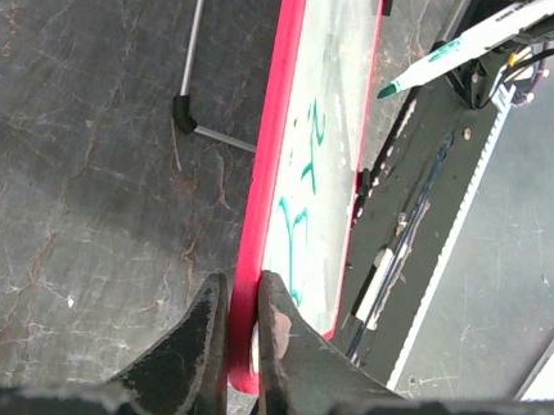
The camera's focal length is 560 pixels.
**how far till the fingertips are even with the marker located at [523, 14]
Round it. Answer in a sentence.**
For the fingertips to be even with the marker located at [523, 14], the arm must advance 0.09 m.

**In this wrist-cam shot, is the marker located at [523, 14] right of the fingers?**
Yes.

